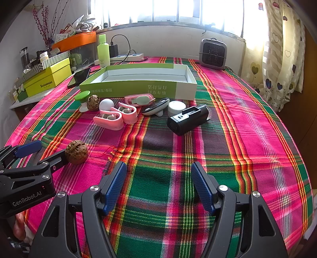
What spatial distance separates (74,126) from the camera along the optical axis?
0.556 feet

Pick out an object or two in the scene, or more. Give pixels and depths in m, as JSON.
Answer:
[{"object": "walnut", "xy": [76, 152], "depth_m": 0.115}]

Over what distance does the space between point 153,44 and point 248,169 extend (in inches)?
29.13

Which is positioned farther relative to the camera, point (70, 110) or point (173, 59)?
point (173, 59)

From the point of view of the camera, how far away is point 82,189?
0.332ft

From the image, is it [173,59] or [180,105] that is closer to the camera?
[180,105]

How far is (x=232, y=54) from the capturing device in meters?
0.527

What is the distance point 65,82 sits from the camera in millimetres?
353

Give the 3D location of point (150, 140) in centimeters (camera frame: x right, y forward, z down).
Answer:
(-0.8, 15.0, 0.9)

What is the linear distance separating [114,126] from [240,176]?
0.170 m

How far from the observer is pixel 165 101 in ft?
0.561

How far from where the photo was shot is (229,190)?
6.7cm

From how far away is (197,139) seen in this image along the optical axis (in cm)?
15.1

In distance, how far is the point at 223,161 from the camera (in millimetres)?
127

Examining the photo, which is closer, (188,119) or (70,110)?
(188,119)

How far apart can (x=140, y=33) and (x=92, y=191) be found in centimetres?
77.7

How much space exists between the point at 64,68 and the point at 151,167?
1.935ft

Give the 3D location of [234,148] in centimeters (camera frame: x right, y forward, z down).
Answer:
(10.3, 14.0, 2.0)
